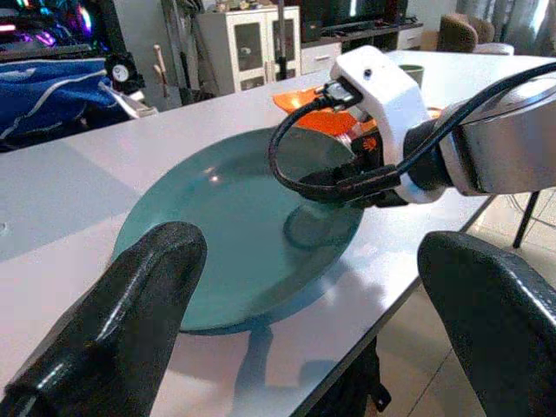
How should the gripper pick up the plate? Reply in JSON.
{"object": "plate", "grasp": "pinch the rim with one finger above and one below", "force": "gentle but firm", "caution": "keep it level and avoid hitting the other robot arm"}
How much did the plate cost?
The photo doesn't show what the plate cost, so I can't tell.
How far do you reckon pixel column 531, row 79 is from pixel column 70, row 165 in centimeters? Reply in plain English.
Looks like 59.0 centimeters.
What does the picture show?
A robot arm with a black cable reaches over a teal plate on a white table, with an orange object behind it and dark gripper fingers in the foreground.
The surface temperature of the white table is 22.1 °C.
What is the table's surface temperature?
22.1 °C
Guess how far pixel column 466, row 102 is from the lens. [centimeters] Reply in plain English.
Estimated at 18.8 centimeters.
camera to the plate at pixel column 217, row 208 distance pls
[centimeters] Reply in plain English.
Maybe 32.4 centimeters.
